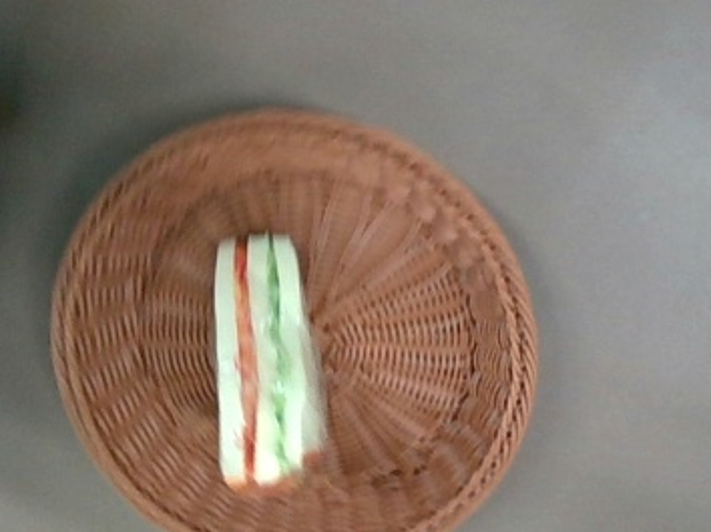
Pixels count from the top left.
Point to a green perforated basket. I can't find the green perforated basket in this picture.
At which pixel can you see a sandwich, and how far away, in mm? column 266, row 358, 450 mm
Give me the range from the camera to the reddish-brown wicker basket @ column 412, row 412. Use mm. 520 mm.
